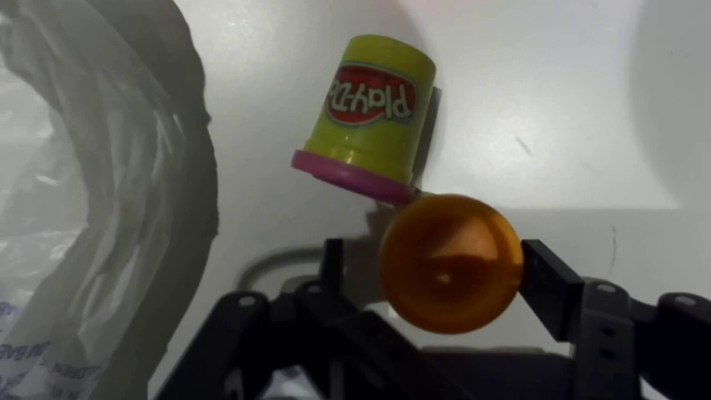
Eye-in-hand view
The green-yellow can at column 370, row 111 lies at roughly 14.4cm from the camera.
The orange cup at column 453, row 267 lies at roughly 15.3cm from the camera.
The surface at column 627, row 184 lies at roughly 19.6cm from the camera.
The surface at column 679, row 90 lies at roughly 18.7cm from the camera.
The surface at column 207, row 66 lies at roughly 18.6cm from the camera.
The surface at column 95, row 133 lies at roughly 14.2cm from the camera.
